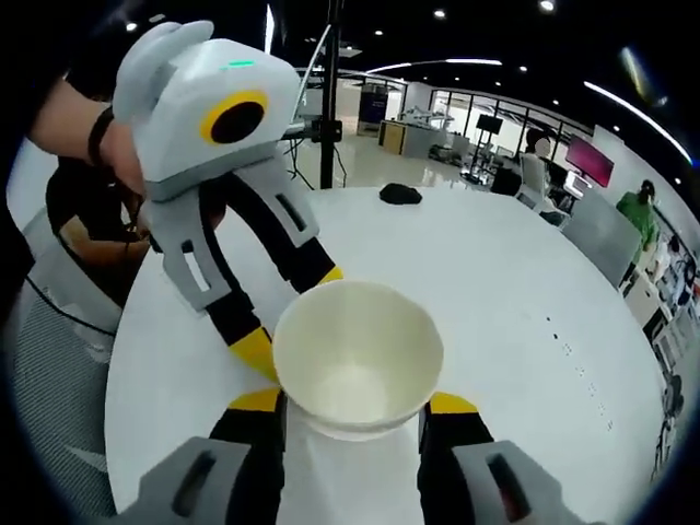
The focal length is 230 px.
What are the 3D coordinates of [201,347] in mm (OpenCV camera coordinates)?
(-159, 72, 199)

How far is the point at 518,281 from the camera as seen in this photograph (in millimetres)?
328

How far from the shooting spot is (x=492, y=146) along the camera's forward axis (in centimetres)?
377.8

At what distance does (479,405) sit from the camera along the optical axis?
7.00 inches

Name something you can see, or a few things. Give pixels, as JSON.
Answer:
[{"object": "person", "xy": [77, 208]}]

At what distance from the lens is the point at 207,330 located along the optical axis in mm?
215

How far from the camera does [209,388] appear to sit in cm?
16.8

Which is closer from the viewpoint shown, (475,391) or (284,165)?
(284,165)

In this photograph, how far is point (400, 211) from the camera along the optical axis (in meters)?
0.461

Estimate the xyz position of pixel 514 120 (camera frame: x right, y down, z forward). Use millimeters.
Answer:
(3713, -3616, 3291)

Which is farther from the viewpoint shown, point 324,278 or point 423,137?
point 423,137

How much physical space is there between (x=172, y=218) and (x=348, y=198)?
435mm

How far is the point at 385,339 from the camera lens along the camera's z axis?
0.118 metres

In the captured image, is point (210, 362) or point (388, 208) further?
point (388, 208)

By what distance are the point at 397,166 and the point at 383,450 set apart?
4.064 meters

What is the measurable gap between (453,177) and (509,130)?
2326 mm

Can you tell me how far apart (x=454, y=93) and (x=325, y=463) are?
6535 mm

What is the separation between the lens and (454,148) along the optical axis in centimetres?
413.6
